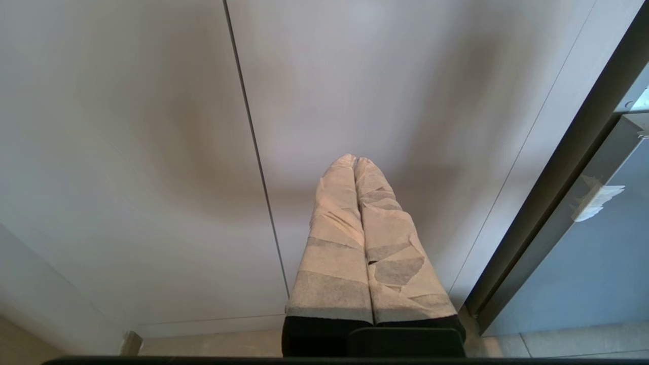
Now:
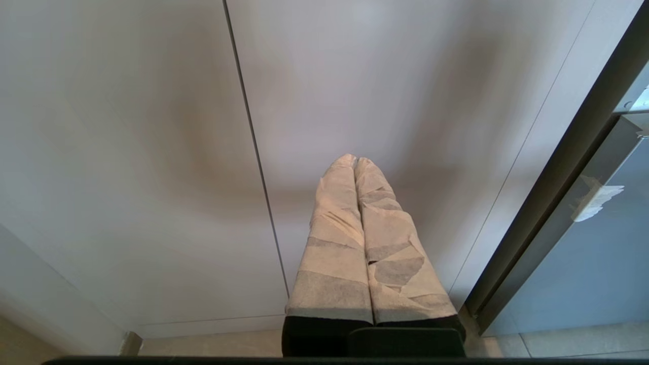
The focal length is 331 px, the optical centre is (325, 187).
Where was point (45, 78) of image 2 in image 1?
[45, 79]
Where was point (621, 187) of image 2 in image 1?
[622, 187]
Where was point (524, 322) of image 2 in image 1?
[524, 322]
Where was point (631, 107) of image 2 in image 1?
[631, 107]
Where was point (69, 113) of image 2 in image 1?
[68, 114]
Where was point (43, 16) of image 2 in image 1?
[42, 17]
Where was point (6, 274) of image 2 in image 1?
[6, 275]
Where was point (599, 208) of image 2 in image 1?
[600, 207]
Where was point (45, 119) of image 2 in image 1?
[45, 120]
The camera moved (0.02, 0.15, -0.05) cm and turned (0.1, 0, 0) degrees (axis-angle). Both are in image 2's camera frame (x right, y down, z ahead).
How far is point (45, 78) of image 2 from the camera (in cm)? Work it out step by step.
In image 1: (45, 79)
Lens distortion: small
Without the rotation = (45, 79) rotated by (-0.1, 0, 0) degrees = (45, 80)
Parallax in y = 80 − 78 = 2 px, too small to triangulate
Estimated depth ≈ 42.3 cm
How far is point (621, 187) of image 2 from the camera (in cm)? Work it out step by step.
In image 1: (622, 187)
Lens distortion: small
Without the rotation = (622, 187) rotated by (-0.1, 0, 0) degrees = (622, 188)
Parallax in x = 622 − 621 = 1 px, too small to triangulate
Estimated depth ≈ 55.2 cm
